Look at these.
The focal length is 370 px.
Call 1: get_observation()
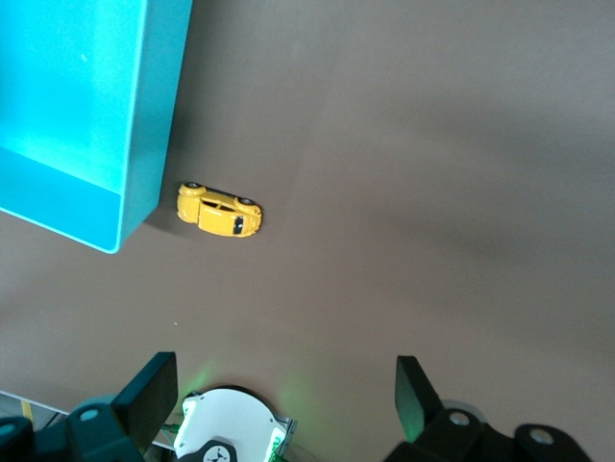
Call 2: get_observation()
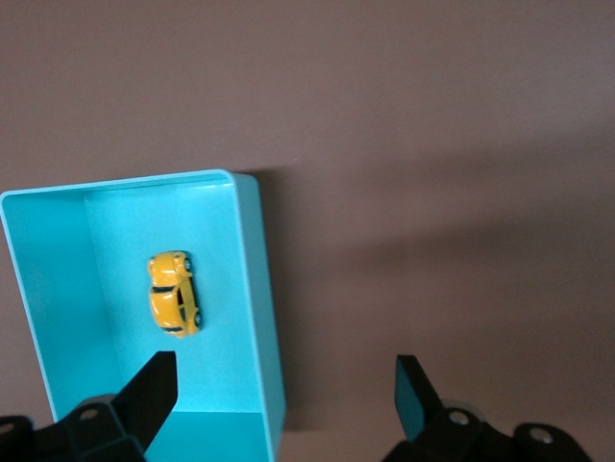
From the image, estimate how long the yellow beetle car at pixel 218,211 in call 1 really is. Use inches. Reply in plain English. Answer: Tip to tip, the yellow beetle car at pixel 218,211 in call 1 measures about 4.1 inches.
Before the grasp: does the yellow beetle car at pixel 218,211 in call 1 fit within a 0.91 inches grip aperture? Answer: Nope
